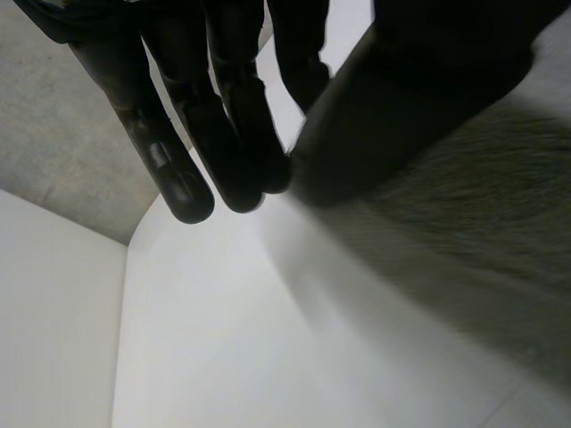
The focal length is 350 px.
How far off is the surface at (x=553, y=397) from whoever took this picture?
=> 10.1 cm.
Say the depth of the surface at (x=12, y=89).
=> 46.7 cm.
Which is the more distant of the surface at (x=346, y=353) and the surface at (x=136, y=199)?
=> The surface at (x=136, y=199).
